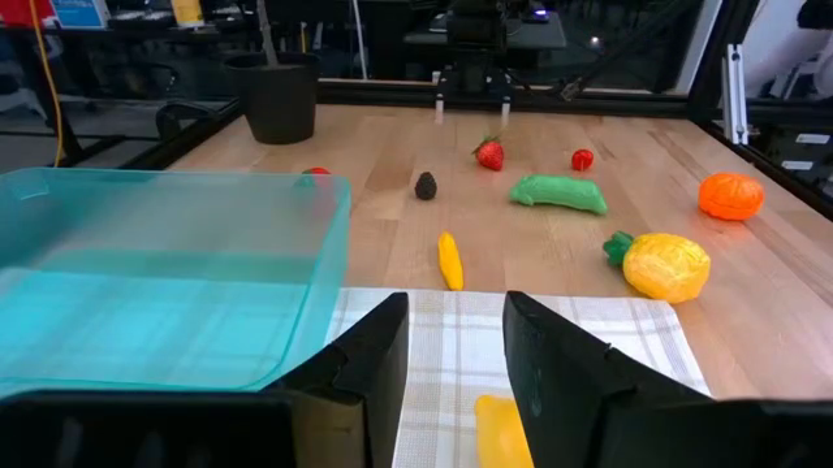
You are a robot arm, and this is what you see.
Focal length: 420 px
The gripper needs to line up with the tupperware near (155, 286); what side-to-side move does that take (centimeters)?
left by 20.7 cm

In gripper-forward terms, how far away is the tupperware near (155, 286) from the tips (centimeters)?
around 18.2 cm

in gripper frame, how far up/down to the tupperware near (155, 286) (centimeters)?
down by 8.4 cm

